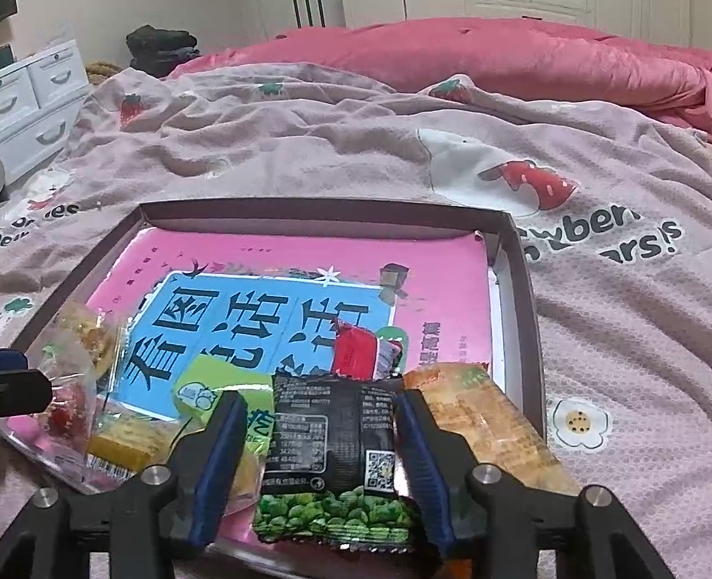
Input: How far away from the viewer does the black pea packet near (336, 465) sit?
Output: 4.3 inches
Input: Need to know the nearer one: point (267, 45) or point (161, 349).
Output: Point (161, 349)
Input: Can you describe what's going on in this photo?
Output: A gripper reaches into a shallow, dark-rimmed box or tray resting on a bed, where several small packaged snacks lie on top of a pink and blue printed cover with large Chinese characters. The bedding is a pale pinkish fabric with strawberry and flower designs, and a brighter pink quilt is heaped behind it. A white set of drawers stands at the left.
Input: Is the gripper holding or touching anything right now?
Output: Yes, its fingers are on either side of a black snack packet with green peas pictured along the bottom.
